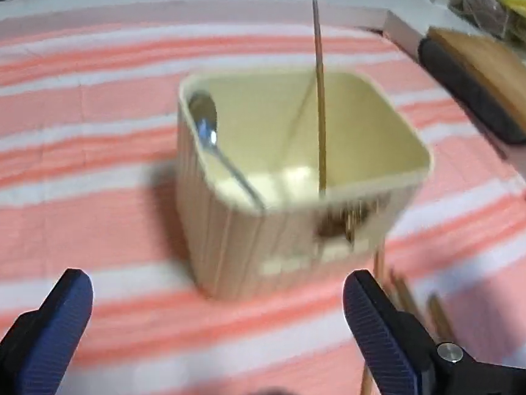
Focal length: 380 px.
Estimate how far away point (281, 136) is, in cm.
33.3
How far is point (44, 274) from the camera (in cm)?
27.8
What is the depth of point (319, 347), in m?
0.26
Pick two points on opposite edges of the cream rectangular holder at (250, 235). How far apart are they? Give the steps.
Physical span ≈ 17.1 cm
Edges: (255, 64), (334, 271)
Span in pixels = √((334 − 255)² + (271 − 64)²) = 222 px
